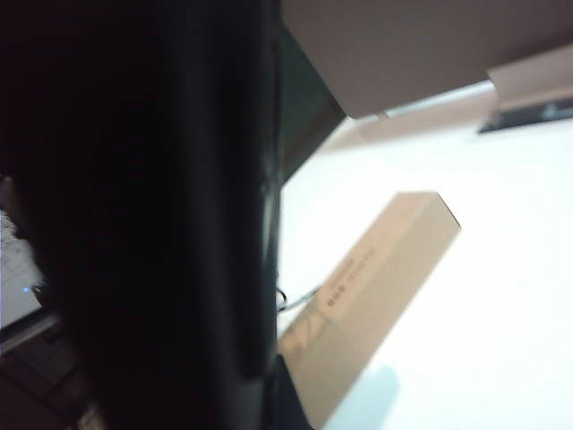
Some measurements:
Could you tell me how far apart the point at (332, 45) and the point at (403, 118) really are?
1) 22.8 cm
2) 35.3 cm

1)

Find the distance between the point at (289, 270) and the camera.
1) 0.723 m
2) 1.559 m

1)

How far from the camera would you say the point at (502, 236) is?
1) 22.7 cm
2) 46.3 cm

2)

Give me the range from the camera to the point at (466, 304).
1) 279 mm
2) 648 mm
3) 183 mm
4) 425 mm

4)

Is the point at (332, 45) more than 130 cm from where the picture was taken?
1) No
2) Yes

1)

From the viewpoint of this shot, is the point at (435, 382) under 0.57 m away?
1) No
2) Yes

2)

